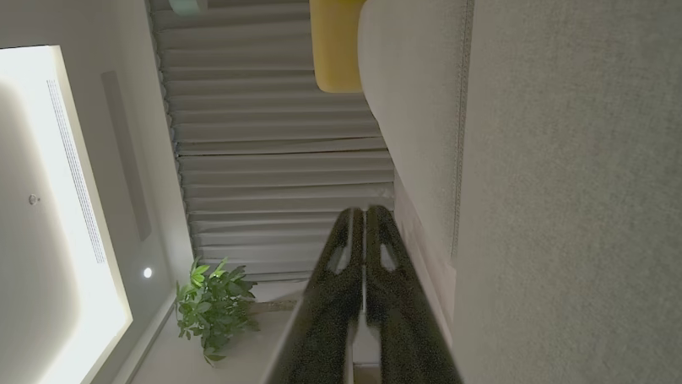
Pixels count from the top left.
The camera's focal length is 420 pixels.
**Question:** What's the distance from my viewpoint to the spot at pixel (215, 305) in meters?
**Answer:** It's 3.55 meters away.

**Question:** Work out how far the spot at pixel (555, 229) is from the spot at pixel (251, 233). Answer in meters.
**Answer:** My estimate is 4.25 meters.

**Question:** Give an estimate of the distance between the spot at pixel (343, 32) and the spot at pixel (215, 305). Answer in meters.
**Answer:** Estimated: 2.41 meters.

